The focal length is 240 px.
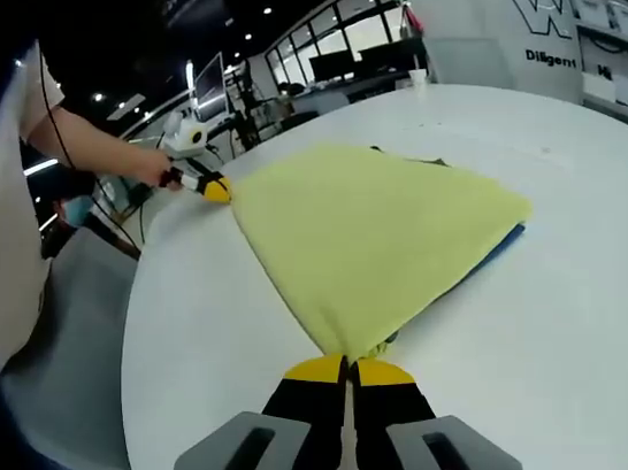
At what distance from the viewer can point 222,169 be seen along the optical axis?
0.677 meters

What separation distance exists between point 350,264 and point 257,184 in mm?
276

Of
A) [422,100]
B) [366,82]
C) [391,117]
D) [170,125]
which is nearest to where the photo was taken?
[170,125]

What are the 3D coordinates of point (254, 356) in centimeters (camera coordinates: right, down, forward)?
(-4.4, 8.6, 15.5)

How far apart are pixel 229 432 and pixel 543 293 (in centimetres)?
18.1

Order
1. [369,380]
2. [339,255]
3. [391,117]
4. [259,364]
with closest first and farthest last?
[369,380] → [259,364] → [339,255] → [391,117]

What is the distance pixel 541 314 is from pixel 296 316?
0.169 meters

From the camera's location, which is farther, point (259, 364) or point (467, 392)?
point (259, 364)

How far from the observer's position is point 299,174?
13.89 inches

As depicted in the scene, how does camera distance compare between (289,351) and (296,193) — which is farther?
(296,193)

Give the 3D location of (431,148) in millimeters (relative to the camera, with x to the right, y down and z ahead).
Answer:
(167, -128, 307)

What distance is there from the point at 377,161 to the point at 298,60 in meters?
6.109

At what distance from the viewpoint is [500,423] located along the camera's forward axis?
64 mm

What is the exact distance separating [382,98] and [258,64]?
236.55 inches

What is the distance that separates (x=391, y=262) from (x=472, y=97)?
689mm

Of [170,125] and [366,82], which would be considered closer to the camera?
[170,125]

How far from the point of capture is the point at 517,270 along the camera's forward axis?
0.406 ft

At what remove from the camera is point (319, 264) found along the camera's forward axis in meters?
0.189

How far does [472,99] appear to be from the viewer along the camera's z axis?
497mm

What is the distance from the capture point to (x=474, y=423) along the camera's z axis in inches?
2.83

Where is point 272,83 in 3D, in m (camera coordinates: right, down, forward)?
(-1.183, -3.857, 5.294)

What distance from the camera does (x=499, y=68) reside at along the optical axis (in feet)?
2.354

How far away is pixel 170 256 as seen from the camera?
349 mm
